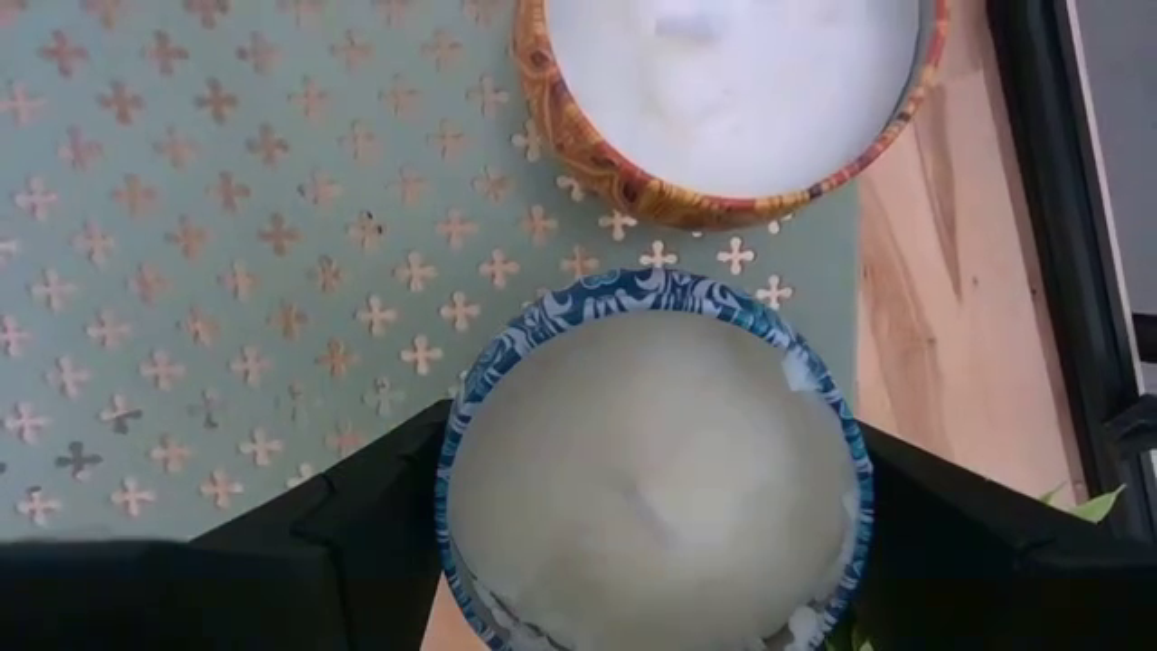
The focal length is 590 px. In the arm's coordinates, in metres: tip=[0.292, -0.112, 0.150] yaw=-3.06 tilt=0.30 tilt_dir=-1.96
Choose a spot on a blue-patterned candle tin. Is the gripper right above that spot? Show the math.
Blue-patterned candle tin: at (664, 290)
Spot straight below the gripper: (636, 428)
Error right in the image ≈ -0.005 m (measured in the arm's xy plane; from this camera angle, the point appears right of the landing spot)
Error up in the image ≈ 0.026 m
Image right, in the arm's axes = (cos(yaw), sin(yaw)) = (cos(-3.06), sin(-3.06)) = (-0.997, -0.082)
Image up, in the arm's axes = (-sin(yaw), cos(yaw)) = (0.082, -0.997)
Move = error right × image right + error up × image up = -0.005 × (-0.997, -0.082) + 0.026 × (0.082, -0.997) = (0.007, -0.026) m
New position = tip + move = (0.292, -0.112) + (0.007, -0.026) = (0.299, -0.138) m
Length of the move = √(0.007² + (-0.026)²) = 0.027 m
Lined up (within 0.02 m)? 0.027 ≥ 0.02, so no
